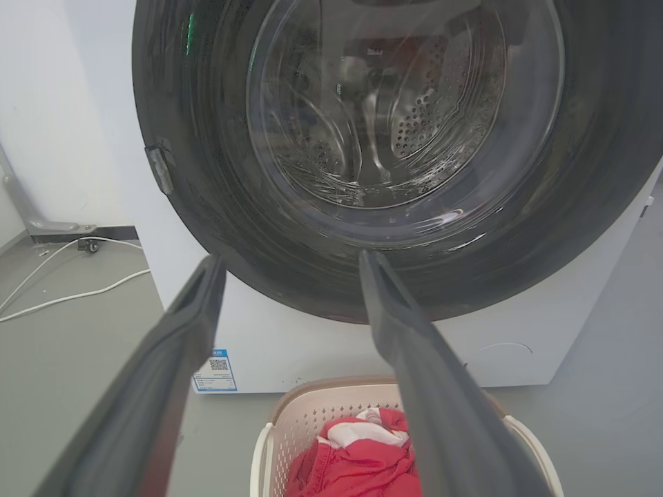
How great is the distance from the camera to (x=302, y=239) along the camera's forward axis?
392mm

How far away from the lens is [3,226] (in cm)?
91.1

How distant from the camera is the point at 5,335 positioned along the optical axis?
2.428ft

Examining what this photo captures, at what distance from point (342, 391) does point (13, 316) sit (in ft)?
2.879

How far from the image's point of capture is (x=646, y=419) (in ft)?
1.885

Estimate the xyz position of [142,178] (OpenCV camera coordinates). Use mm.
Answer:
(-207, -77, 354)

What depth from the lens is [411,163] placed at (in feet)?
1.364

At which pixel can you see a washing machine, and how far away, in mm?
(298, 345), 514 mm

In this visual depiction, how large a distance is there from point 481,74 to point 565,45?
0.075 meters

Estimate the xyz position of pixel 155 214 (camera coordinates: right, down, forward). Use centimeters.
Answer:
(-20.7, -4.0, 38.0)

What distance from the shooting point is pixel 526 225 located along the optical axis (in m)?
0.377

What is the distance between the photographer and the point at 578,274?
459 mm

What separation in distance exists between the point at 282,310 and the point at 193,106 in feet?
0.938

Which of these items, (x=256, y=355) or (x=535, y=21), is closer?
(x=535, y=21)

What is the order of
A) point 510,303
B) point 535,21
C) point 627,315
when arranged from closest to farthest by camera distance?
1. point 535,21
2. point 510,303
3. point 627,315

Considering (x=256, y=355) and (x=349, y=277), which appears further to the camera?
(x=256, y=355)

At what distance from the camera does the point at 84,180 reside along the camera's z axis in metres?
0.955

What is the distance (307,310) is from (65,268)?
0.932 metres
